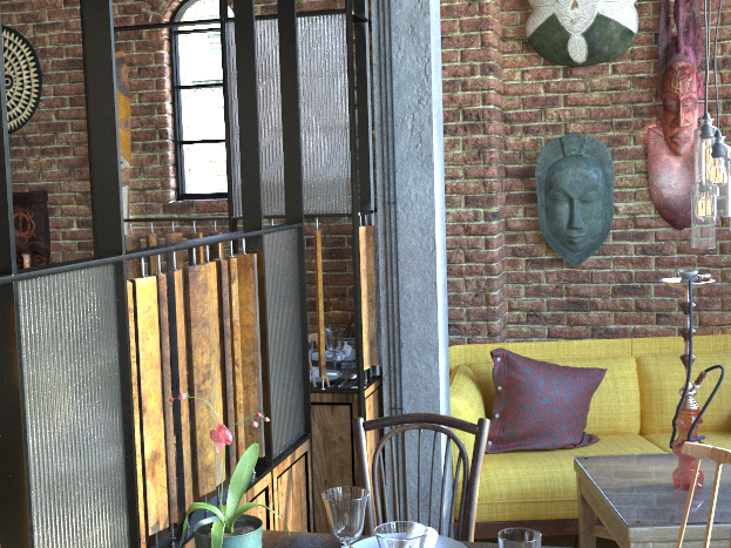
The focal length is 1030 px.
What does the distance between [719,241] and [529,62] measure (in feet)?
4.02

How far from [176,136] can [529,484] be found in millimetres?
2726

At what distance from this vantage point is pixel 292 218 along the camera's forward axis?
2.87 m

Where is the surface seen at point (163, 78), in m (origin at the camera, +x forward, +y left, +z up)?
(5.44, 1.07, 1.03)

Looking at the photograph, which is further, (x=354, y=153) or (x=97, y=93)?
(x=354, y=153)

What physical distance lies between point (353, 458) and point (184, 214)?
2388mm

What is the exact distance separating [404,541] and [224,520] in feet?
1.32

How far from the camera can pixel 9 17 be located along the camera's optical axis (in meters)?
5.61

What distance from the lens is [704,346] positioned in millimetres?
4754

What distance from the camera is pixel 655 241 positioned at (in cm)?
490

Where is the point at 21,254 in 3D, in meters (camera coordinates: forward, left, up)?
(5.62, 1.88, 0.11)

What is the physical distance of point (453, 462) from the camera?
3982mm

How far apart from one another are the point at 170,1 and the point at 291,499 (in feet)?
11.1

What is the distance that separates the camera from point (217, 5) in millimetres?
5432

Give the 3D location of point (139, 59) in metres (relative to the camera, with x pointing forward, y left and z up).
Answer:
(5.45, 1.20, 1.14)

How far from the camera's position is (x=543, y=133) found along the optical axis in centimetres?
497

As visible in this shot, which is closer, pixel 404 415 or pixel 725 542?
pixel 404 415

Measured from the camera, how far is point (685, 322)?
3321 mm

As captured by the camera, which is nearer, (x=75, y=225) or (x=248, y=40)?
(x=248, y=40)

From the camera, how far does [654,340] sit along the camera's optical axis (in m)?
4.74

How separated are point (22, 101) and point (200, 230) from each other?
4.03ft

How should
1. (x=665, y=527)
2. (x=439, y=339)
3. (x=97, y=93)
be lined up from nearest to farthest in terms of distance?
(x=97, y=93) → (x=665, y=527) → (x=439, y=339)

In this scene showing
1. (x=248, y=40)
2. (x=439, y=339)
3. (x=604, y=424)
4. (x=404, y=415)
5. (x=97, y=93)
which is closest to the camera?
(x=97, y=93)
